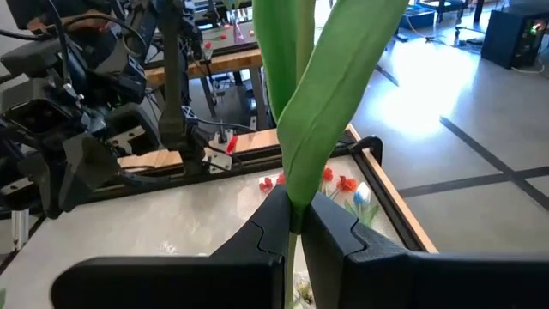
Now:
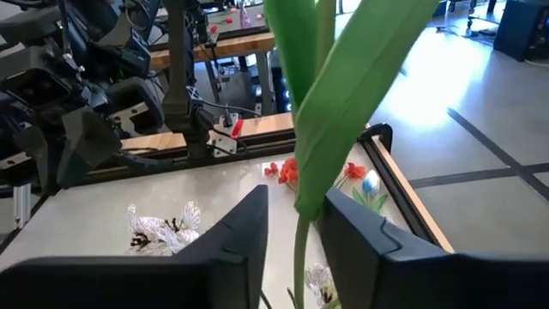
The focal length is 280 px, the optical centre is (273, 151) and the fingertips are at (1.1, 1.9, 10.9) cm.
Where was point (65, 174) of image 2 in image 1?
[67, 197]
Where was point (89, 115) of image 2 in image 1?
[89, 140]
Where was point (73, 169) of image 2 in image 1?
[74, 192]
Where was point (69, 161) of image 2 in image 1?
[70, 185]
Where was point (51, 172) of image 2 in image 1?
[53, 195]
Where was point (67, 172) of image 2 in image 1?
[68, 196]
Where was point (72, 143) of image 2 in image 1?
[73, 167]
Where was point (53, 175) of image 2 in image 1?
[55, 199]
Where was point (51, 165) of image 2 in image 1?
[53, 189]
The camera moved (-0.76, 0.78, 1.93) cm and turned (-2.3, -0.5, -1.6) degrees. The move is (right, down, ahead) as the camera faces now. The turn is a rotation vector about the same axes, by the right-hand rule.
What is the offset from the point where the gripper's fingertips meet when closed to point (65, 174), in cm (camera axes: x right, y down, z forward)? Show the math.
Match in image 1: (67, 197)
Lens distortion: small
Corrected for the turn = (67, 197) rotated by (2.3, 0.5, 1.6) degrees = (71, 180)
Parallax in x = 71 - 65 = 6 px, too small to triangulate
Depth by eye ~ 24.9 cm
Right of the camera ~ -18.7 cm
Down from the camera ~ 2.1 cm
From the fingertips = (right, down, depth) - fingertips = (-18.7, 2.1, 24.9) - (1.1, 1.9, 10.9) = (-19.8, 0.2, 14.0) cm
Is that point where the fingertips would close? no
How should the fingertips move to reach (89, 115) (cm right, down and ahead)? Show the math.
Match in image 1: (89, 140)
Lens distortion: small
Corrected for the turn = (89, 140) rotated by (2.3, 0.5, 1.6) degrees = (93, 124)
Parallax in y = 124 - 115 = 9 px, too small to triangulate
Depth by eye ~ 27.9 cm
Right of the camera ~ -18.5 cm
Down from the camera ~ -3.7 cm
From the fingertips = (right, down, depth) - fingertips = (-18.5, -3.7, 27.9) - (1.1, 1.9, 10.9) = (-19.6, -5.6, 17.0) cm
Is that point where the fingertips would close? no
